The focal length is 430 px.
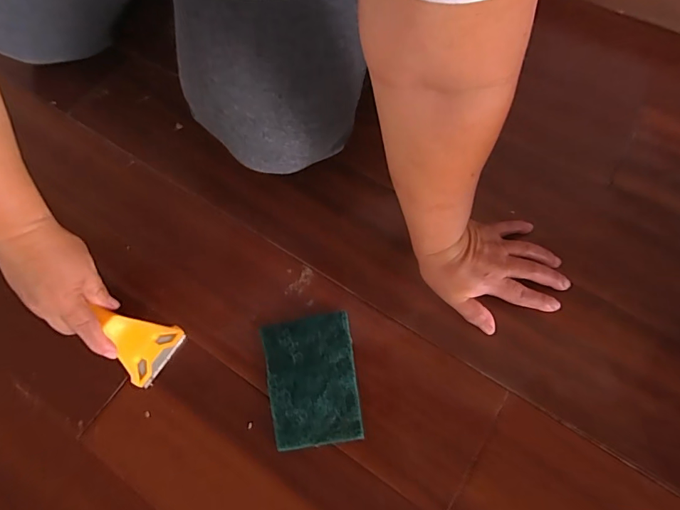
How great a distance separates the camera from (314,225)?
0.469 metres

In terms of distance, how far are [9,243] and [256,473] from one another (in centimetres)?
28.2

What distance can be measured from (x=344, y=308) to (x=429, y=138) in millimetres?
198

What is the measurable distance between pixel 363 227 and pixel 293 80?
0.555 feet

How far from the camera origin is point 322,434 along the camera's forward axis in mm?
379

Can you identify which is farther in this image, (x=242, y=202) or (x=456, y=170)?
(x=242, y=202)

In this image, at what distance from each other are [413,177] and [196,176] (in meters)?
0.294

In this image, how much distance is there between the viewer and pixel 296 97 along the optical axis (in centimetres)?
36.8

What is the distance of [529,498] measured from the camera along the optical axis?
359mm

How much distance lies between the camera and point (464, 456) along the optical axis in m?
0.371

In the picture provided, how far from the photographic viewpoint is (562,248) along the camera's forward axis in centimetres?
44.6

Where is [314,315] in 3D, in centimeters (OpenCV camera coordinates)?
(-2.5, 6.0, 42.6)

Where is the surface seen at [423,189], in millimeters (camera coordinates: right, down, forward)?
(64, -50, 331)

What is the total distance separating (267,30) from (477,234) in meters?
0.263

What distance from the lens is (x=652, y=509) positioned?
35.7 centimetres

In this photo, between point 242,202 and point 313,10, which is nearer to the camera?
point 313,10

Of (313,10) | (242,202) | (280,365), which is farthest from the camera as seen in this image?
(242,202)

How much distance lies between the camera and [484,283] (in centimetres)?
41.0

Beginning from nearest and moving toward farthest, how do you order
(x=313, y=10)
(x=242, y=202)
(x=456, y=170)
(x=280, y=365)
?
1. (x=456, y=170)
2. (x=313, y=10)
3. (x=280, y=365)
4. (x=242, y=202)

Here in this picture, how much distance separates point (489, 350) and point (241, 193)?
0.313 metres

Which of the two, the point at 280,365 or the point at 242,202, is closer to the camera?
the point at 280,365

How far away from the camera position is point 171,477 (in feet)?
1.235

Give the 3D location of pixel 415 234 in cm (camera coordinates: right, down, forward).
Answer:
(6.9, -1.9, 39.4)
